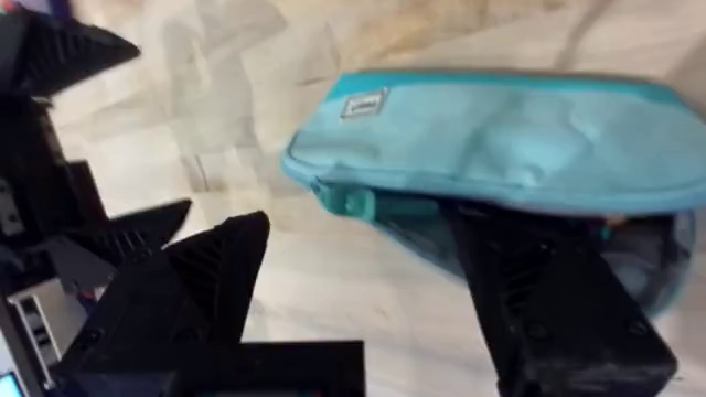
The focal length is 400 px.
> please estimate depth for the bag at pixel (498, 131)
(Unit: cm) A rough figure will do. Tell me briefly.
Depth: 19 centimeters.
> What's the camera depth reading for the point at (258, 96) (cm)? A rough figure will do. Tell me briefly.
38 centimeters or so.
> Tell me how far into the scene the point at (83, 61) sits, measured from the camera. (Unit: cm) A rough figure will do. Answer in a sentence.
It's 26 centimeters away.
